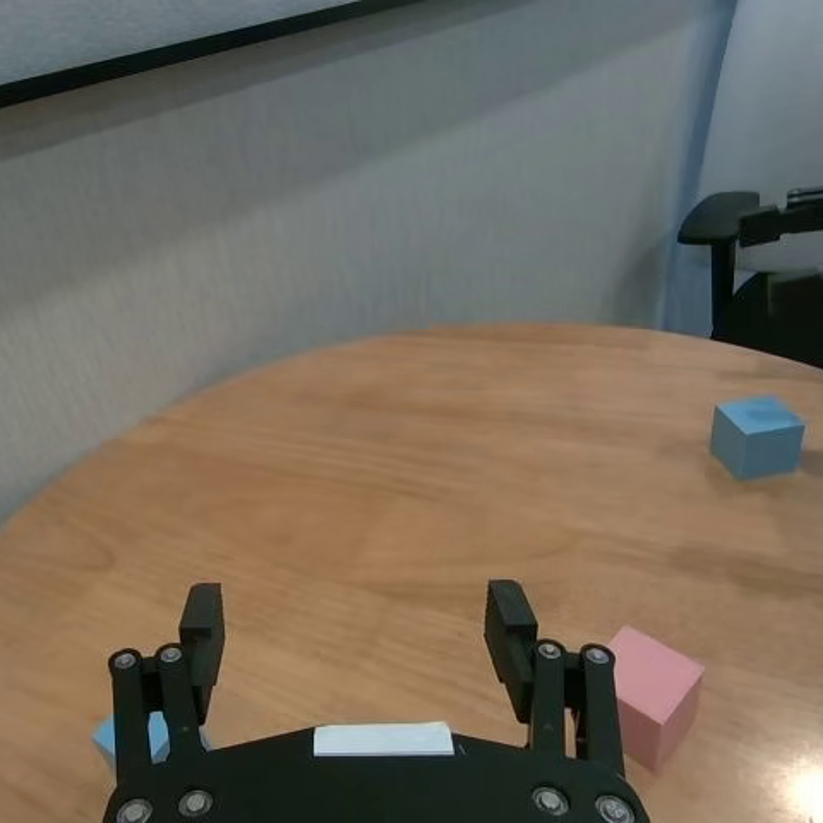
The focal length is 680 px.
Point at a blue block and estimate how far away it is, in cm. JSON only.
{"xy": [756, 438], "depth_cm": 33.9}
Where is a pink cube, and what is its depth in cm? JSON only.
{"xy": [657, 681], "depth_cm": 23.6}
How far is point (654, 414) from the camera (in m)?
0.416
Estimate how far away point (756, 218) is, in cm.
35.4
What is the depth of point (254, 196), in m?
0.561
